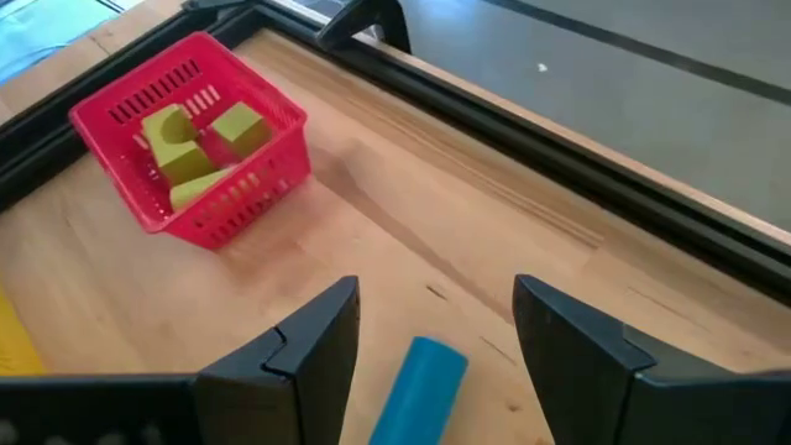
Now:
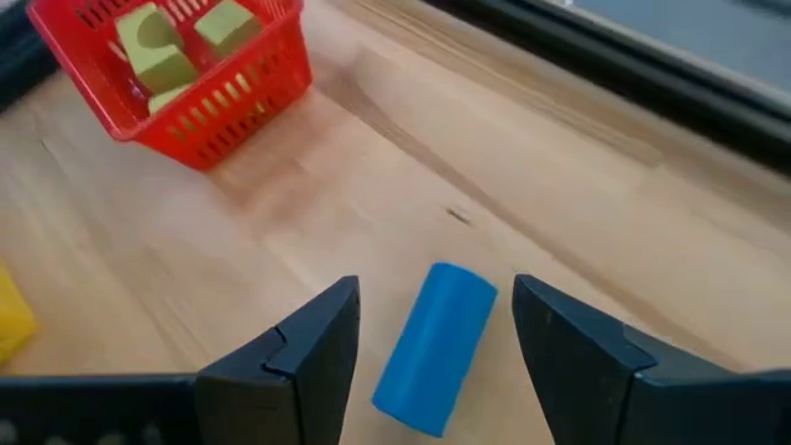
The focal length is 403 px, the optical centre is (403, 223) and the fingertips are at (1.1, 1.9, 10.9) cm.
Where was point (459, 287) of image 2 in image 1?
[436, 358]
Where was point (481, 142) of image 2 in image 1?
[456, 228]
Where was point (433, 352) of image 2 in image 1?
[414, 416]
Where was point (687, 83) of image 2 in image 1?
[619, 182]
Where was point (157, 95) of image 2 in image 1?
[177, 185]
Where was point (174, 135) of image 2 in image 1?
[195, 224]
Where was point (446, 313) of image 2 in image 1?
[425, 381]
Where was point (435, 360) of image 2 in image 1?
[416, 422]
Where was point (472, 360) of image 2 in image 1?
[447, 421]
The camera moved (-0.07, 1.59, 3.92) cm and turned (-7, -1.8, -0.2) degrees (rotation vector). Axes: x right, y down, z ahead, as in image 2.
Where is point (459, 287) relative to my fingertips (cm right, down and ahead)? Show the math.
Match in image 1: (436, 358)
Lens distortion: small
With the camera's turn undone = (436, 358) rotated by (7, 1.8, 0.2) degrees = (447, 306)
Disparity in y = 306 − 287 = 19 px
Pixels from centre = 306 − 223 = 83 px
Depth = (focal length × move down − pixels from centre × move ahead) ÷ disparity = (403 × 1.59 − 83 × 3.92) ÷ 19 = (640.77 − 325.36) ÷ 19 = 315.41 ÷ 19 = 16.6 cm
Right of the camera = (x − centre x) × depth ÷ focal length = (459 − 403) × 16.6 ÷ 403 = 2.3 cm
Down from the camera = (y − centre y) × depth ÷ focal length = (287 − 223) × 16.6 ÷ 403 = 2.6 cm
From the fingertips = (right, down, depth) − fingertips = (2.3, 2.6, 16.6) − (1.1, 1.9, 10.9) = (1.2, 0.7, 5.7) cm
Between the fingers? no
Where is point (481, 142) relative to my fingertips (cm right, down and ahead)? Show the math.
Match in image 1: (456, 228)
Lens distortion: small
With the camera's turn undone = (456, 228) rotated by (7, 1.8, 0.2) degrees = (469, 179)
Disparity in y = 179 − 142 = 37 px
Pixels from centre = 179 − 223 = -44 px
Depth = (focal length × move down − pixels from centre × move ahead) ÷ disparity = (403 × 1.59 − (-44) × 3.92) ÷ 37 = (640.77 − (-172.48)) ÷ 37 = 813.25 ÷ 37 = 22.0 cm
Right of the camera = (x − centre x) × depth ÷ focal length = (481 − 403) × 22.0 ÷ 403 = 4.3 cm
Down from the camera = (y − centre y) × depth ÷ focal length = (142 − 223) × 22.0 ÷ 403 = -4.4 cm
From the fingertips = (right, down, depth) − fingertips = (4.3, -4.4, 22.0) − (1.1, 1.9, 10.9) = (3.2, -6.3, 11.1) cm
Between the fingers? no
